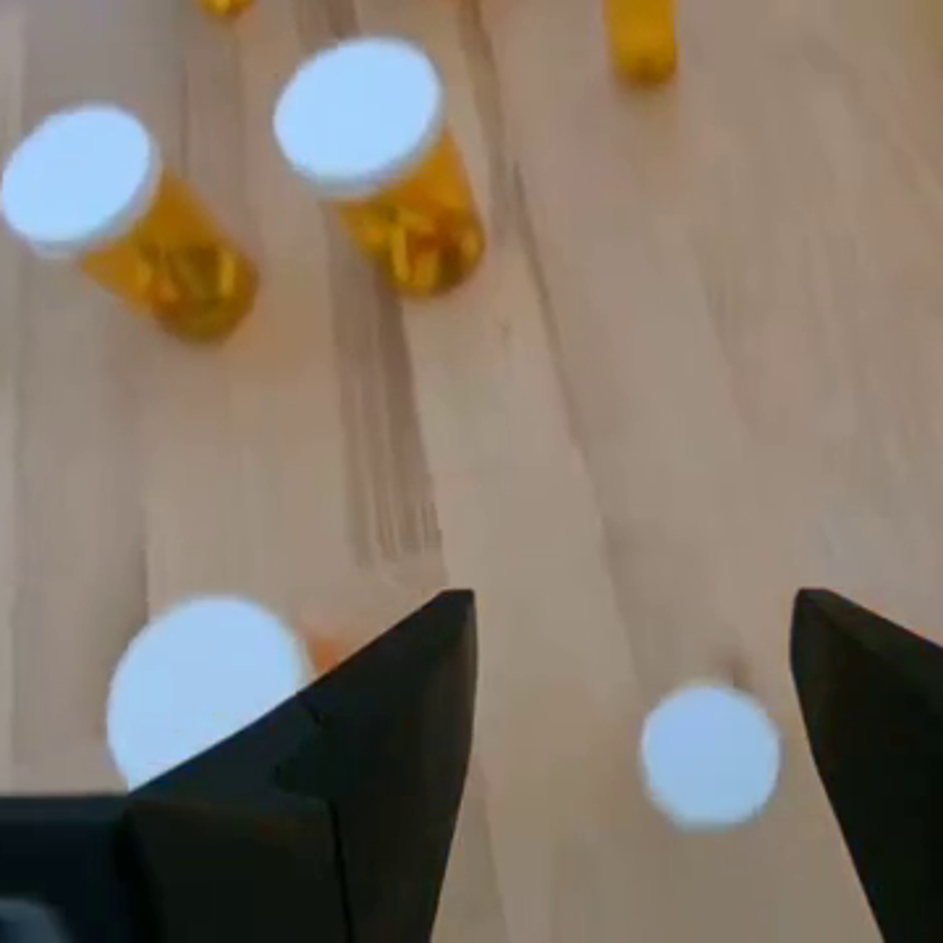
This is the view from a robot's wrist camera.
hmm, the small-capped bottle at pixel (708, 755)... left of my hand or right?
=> right
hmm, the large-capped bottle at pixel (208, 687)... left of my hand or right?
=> left
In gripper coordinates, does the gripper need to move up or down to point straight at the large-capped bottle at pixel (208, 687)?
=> down
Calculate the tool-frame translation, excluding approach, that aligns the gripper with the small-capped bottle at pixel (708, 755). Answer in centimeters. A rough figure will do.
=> right 2 cm, down 5 cm
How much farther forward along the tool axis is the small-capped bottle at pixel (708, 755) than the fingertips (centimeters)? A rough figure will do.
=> 4 cm
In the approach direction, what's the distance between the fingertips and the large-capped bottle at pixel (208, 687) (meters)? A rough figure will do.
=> 0.06 m
